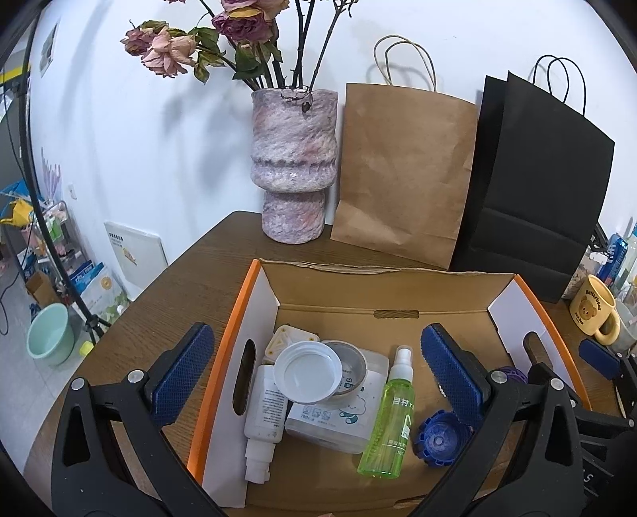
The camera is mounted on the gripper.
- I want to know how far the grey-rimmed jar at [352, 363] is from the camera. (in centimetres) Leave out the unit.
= 15.3
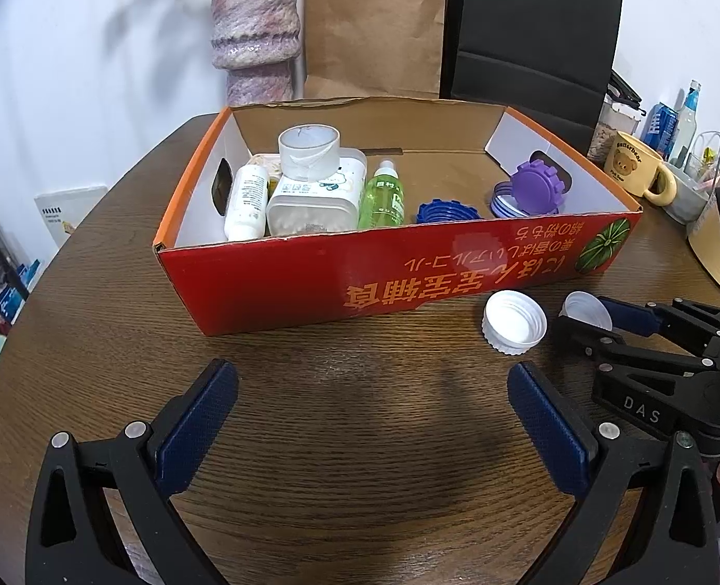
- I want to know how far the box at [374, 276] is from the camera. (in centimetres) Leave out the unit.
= 15.8
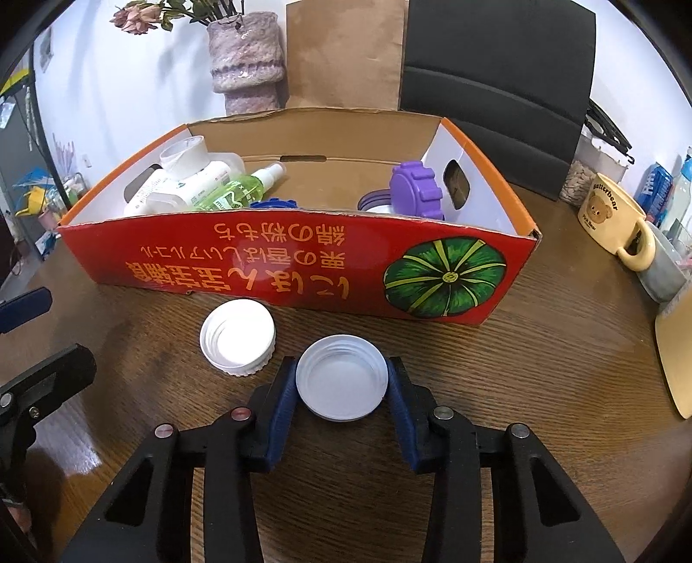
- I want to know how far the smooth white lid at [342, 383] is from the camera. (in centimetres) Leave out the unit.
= 11.0
